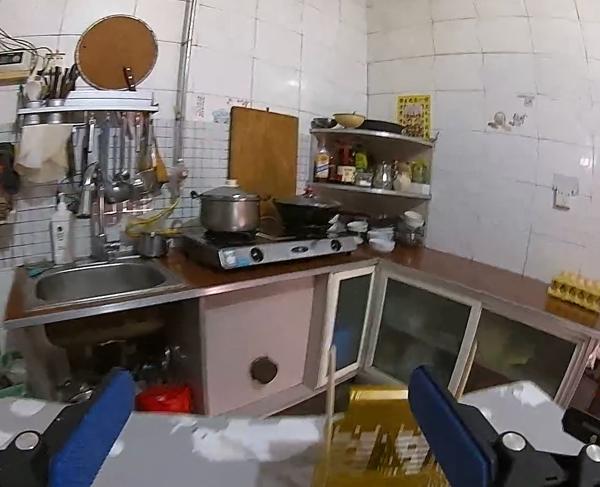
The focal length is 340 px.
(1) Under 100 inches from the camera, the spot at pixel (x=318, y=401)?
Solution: yes
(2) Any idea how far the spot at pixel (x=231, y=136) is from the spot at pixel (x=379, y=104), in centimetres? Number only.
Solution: 113.3
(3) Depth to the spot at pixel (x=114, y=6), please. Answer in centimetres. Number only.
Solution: 106.7
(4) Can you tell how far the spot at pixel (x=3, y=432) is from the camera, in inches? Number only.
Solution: 11.3
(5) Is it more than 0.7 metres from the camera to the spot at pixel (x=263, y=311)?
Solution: yes
